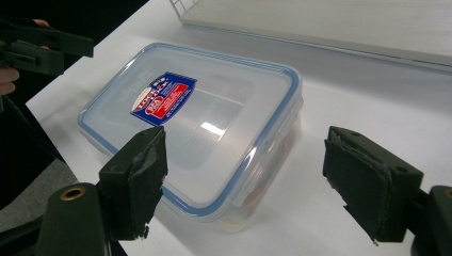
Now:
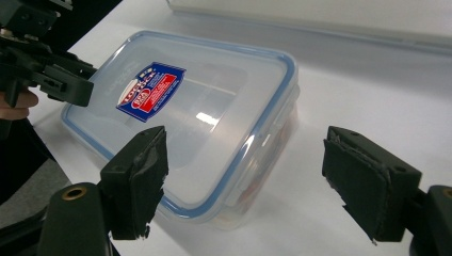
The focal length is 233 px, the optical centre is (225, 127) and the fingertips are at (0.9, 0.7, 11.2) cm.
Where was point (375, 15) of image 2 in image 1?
[375, 34]
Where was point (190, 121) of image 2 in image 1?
[200, 127]
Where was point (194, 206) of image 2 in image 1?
[203, 205]
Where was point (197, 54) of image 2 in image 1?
[208, 66]
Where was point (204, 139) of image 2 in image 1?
[213, 144]
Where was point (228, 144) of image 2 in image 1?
[236, 149]
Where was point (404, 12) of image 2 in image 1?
[402, 32]
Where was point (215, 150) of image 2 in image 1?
[223, 155]
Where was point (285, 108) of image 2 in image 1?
[289, 117]
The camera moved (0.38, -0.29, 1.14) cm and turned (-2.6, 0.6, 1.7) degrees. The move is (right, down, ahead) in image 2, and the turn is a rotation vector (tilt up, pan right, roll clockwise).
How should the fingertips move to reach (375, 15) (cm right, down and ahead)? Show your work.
In image 1: (375, 34)
Lens distortion: small
With the camera's turn undone = (375, 34) rotated by (2.6, -0.6, -1.7) degrees = (371, 18)
Disparity in x = 371 − 375 = -4 px, too small to triangulate
Depth ≈ 21.9 cm
Right of the camera ≈ 14.3 cm
Down from the camera ≈ -10.7 cm
From the fingertips = (right, down, depth) − fingertips = (14.3, -10.7, 21.9) − (0.9, 0.7, 11.2) = (13.4, -11.4, 10.7) cm
Would closing now pinch that exact spot? no
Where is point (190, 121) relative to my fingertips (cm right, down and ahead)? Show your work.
In image 1: (200, 127)
Lens distortion: small
With the camera's turn undone = (200, 127) rotated by (2.6, -0.6, -1.7) degrees = (197, 117)
Disparity in x = 197 − 190 = 7 px, too small to triangulate
Depth ≈ 15.2 cm
Right of the camera = (x − centre x) × depth / focal length = (190 − 225) × 15.2 / 233 = -2.3 cm
Down from the camera = (y − centre y) × depth / focal length = (121 − 127) × 15.2 / 233 = -0.4 cm
From the fingertips = (right, down, depth) − fingertips = (-2.3, -0.4, 15.2) − (0.9, 0.7, 11.2) = (-3.2, -1.1, 4.0) cm
Would closing now pinch that exact spot? no
